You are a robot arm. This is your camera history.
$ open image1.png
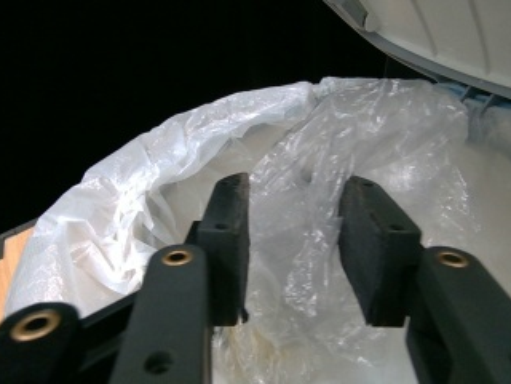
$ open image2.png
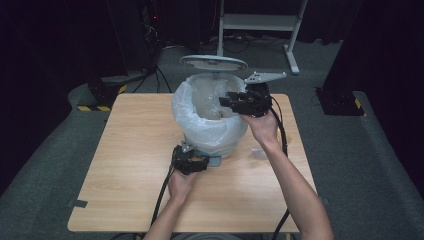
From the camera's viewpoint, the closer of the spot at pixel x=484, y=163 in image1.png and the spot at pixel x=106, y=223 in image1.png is the spot at pixel x=106, y=223 in image1.png.
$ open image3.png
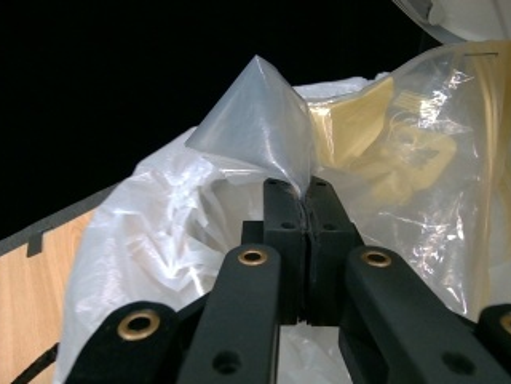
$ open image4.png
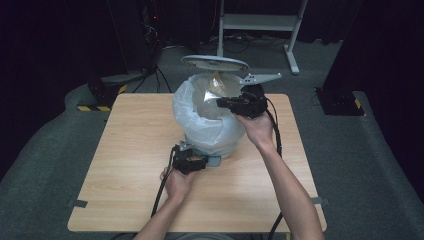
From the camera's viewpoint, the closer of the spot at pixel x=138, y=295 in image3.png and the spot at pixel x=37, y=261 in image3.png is the spot at pixel x=138, y=295 in image3.png.
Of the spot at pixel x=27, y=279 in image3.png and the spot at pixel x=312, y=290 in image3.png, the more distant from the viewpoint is the spot at pixel x=27, y=279 in image3.png.
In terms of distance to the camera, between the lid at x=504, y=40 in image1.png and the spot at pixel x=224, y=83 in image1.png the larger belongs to the spot at pixel x=224, y=83 in image1.png.
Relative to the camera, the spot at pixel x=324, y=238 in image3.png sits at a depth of 8.0 centimeters.
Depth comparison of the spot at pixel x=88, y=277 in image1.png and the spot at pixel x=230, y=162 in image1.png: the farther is the spot at pixel x=230, y=162 in image1.png.
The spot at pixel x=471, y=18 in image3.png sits 17.2 centimeters from the camera.
